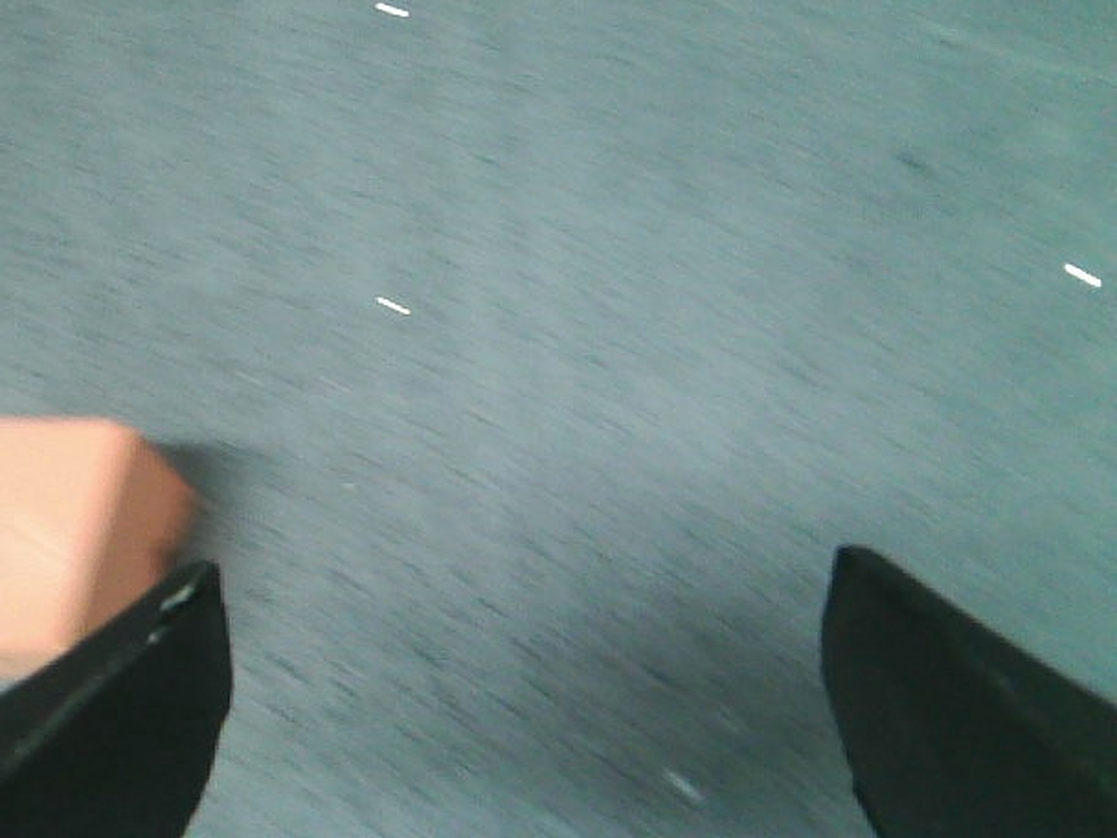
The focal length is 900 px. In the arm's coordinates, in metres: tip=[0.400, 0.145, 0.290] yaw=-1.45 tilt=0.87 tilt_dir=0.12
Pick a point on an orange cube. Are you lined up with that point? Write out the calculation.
Orange cube: pixel (65, 515)
Where the gripper would land if it went straight down: (545, 774)
Gap right in the picture: about -0.121 m
Gap up in the picture: about 0.056 m
Picture right, in the arm's axes = (cos(yaw), sin(yaw)) = (cos(-1.45), sin(-1.45)) = (0.121, -0.993)
Picture up, in the arm's axes = (-sin(yaw), cos(yaw)) = (0.993, 0.121)
Move = gap right * picture right + gap up * picture up = -0.121 * (0.121, -0.993) + 0.056 * (0.993, 0.121) = (0.041, 0.127) m
Goal = tip + move = (0.400, 0.145) + (0.041, 0.127) = (0.441, 0.272) m
Distance to move = sqrt(0.041^2 + 0.127^2) = 0.133 m
Lined up (within 0.02 m)? 0.133 >= 0.02, so no
